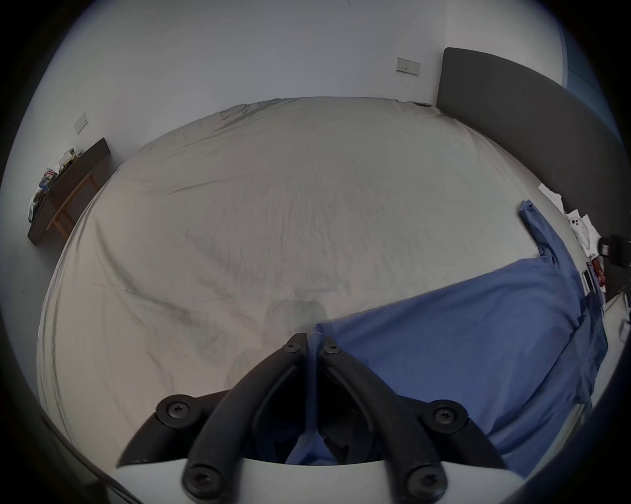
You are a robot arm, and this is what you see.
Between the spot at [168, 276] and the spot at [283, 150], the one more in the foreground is the spot at [168, 276].
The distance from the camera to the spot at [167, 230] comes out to 0.214 m.
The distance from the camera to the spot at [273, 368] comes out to 0.067 m.
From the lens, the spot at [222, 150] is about 0.369 m away.
